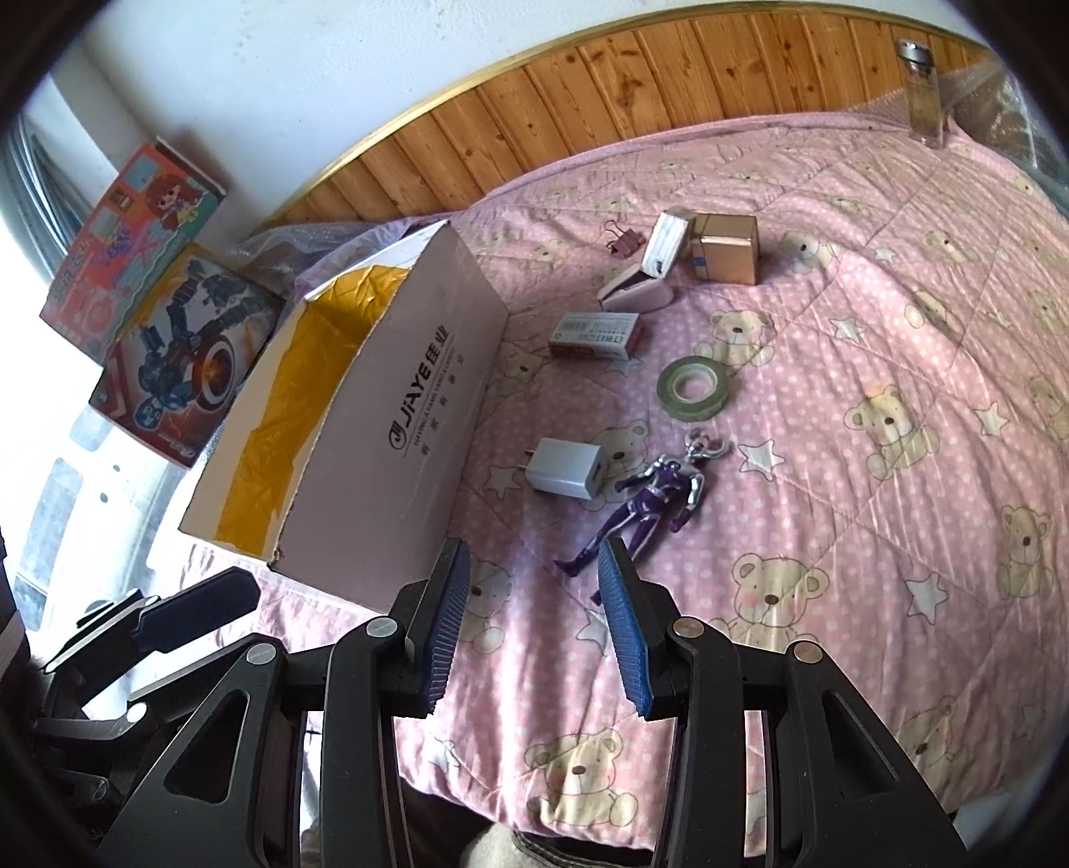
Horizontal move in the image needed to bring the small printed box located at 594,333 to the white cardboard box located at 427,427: left.
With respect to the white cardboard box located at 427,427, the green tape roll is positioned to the right in the frame.
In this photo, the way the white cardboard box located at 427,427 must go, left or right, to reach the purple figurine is right.
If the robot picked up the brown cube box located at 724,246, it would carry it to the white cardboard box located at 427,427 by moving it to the left in the frame.
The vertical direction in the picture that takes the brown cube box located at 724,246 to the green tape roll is down.
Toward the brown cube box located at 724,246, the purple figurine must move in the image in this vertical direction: up.
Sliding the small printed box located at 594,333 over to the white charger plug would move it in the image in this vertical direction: down.
